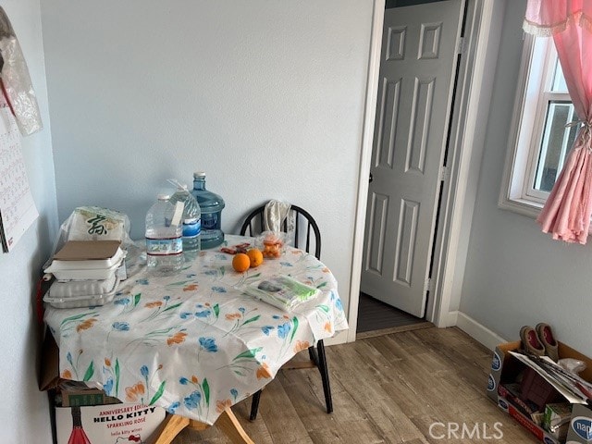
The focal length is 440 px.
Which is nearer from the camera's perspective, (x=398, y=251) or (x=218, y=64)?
(x=218, y=64)

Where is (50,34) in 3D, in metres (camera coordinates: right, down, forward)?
(-0.98, -0.75, 1.75)

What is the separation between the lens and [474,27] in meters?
2.50

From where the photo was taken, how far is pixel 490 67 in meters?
2.58

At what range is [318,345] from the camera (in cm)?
211

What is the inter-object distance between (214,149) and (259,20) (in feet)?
2.08

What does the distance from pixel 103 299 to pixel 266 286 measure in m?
0.50

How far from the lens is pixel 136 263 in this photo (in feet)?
5.39

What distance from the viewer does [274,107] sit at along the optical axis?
85.6 inches

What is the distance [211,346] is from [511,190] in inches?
81.3

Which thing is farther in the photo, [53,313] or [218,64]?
[218,64]

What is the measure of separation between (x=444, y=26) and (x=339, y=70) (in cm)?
87

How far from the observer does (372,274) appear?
3350 millimetres

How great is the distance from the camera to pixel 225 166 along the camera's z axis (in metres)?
2.15

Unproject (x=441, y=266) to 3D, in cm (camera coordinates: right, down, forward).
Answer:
(95, 29, 286)

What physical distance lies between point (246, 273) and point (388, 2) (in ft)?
9.13

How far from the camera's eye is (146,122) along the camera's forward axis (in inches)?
77.2

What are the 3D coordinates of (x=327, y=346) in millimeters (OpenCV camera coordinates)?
(193, 753, 2643)

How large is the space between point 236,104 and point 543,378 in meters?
1.91

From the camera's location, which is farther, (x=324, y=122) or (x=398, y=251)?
(x=398, y=251)

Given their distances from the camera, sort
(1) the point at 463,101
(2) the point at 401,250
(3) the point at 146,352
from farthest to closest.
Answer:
(2) the point at 401,250 → (1) the point at 463,101 → (3) the point at 146,352

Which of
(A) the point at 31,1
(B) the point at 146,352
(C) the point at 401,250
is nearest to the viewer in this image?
(B) the point at 146,352

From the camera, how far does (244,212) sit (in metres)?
2.26
